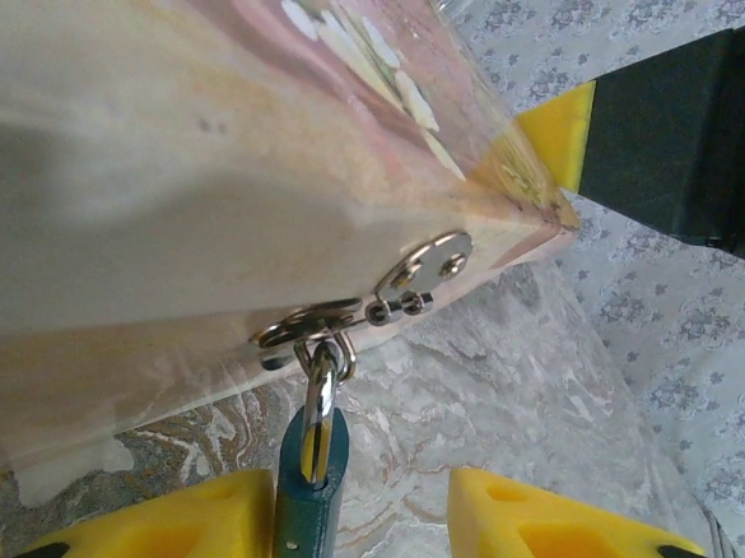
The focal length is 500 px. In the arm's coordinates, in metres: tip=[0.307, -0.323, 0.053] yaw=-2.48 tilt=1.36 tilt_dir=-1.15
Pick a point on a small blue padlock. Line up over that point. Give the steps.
Small blue padlock: at (315, 449)
Where the gripper would land: (235, 547)
Gap right in the image ~ -0.018 m (as if seen from straight overhead; perspective puts the point's pixel right of the landing spot)
Gap up in the image ~ -0.001 m
Image right, in the arm's axes = (cos(yaw), sin(yaw)) = (cos(-2.48), sin(-2.48)) = (-0.789, -0.614)
Image up, in the arm's axes = (-sin(yaw), cos(yaw)) = (0.614, -0.789)
Move = gap right * image right + gap up * image up = -0.018 * (-0.789, -0.614) + (-0.001) * (0.614, -0.789) = (0.014, 0.012) m
New position = tip + move = (0.307, -0.323) + (0.014, 0.012) = (0.321, -0.311) m
Distance to move = sqrt(0.014**2 + 0.012**2) = 0.018 m
Already lined up (within 0.02 m)? 0.018 < 0.02, so yes
